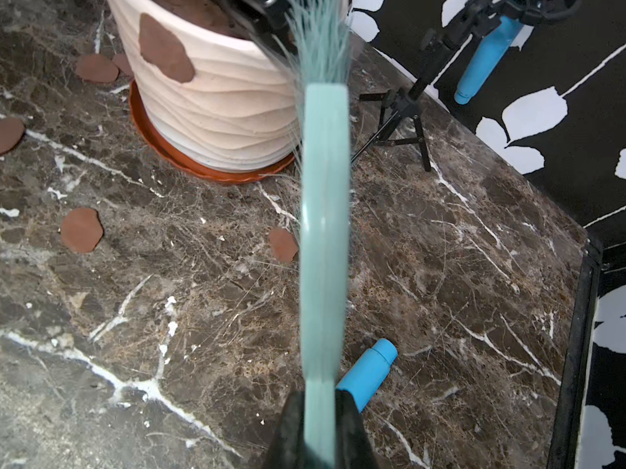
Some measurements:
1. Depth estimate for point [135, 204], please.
311 mm
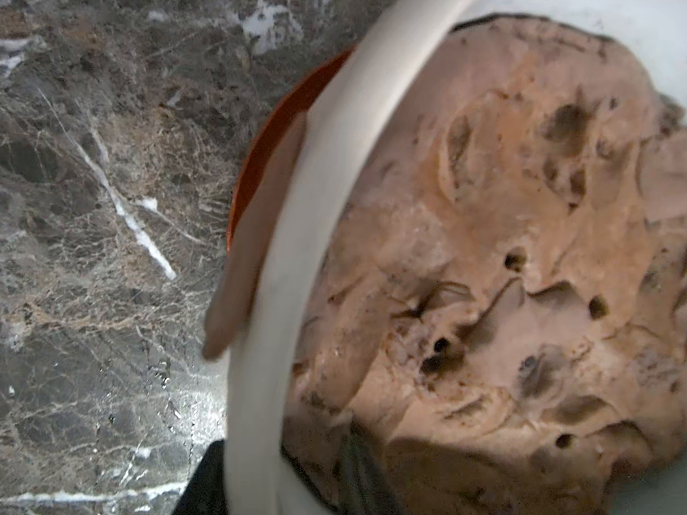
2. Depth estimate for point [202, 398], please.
222 mm
